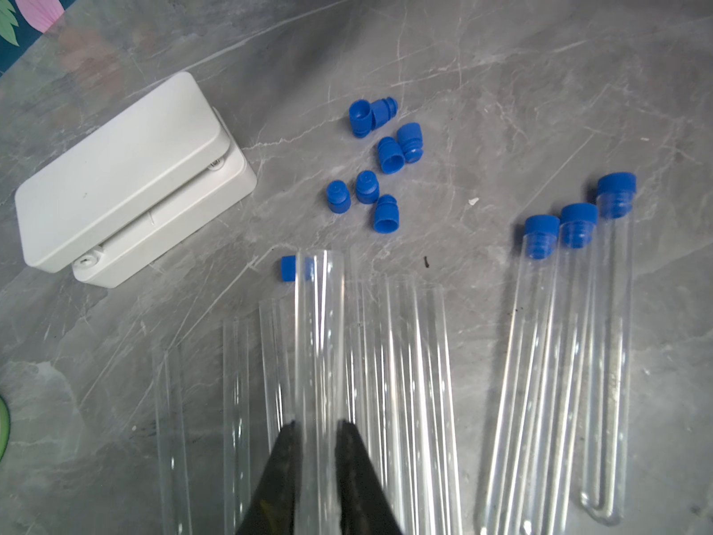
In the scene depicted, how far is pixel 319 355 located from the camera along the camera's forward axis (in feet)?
0.588

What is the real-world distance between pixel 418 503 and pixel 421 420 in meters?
0.037

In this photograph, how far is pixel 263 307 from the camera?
7.55 inches

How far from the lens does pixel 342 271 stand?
192 mm

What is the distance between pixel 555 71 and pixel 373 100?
12.0 cm

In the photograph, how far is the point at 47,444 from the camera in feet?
0.598

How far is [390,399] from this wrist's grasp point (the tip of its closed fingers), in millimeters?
83

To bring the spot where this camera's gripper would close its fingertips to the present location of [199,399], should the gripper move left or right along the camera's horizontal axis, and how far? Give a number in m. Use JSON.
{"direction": "left", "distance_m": 0.090}

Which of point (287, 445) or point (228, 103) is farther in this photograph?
point (228, 103)

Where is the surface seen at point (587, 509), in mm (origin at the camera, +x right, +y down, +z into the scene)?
(106, 105, 150)

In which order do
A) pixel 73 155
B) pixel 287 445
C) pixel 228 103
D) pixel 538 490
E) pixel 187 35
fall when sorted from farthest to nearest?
pixel 187 35, pixel 228 103, pixel 73 155, pixel 538 490, pixel 287 445

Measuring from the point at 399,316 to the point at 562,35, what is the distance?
212 millimetres

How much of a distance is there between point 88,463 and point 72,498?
2.0 cm

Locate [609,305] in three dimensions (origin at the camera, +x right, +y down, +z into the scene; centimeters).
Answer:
(13.2, 1.9, 17.2)

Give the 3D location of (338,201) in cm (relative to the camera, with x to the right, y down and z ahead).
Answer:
(-1.3, -3.9, 19.2)

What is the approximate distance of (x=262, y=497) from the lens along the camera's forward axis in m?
0.065

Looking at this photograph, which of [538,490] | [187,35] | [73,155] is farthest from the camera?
[187,35]

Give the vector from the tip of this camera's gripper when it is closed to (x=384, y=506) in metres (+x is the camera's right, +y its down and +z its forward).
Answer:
(0.016, -0.002, -0.028)

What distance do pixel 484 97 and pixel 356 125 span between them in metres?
0.090

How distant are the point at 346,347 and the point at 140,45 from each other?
34.4 centimetres

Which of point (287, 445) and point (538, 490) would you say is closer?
point (287, 445)

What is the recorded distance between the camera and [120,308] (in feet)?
0.667

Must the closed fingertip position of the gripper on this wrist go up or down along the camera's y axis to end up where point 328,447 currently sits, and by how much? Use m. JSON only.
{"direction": "down", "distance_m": 0.042}

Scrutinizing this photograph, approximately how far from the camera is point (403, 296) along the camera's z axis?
0.183 meters

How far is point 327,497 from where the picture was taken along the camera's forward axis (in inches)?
4.46

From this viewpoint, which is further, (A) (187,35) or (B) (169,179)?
(A) (187,35)

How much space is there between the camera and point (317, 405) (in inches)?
6.75
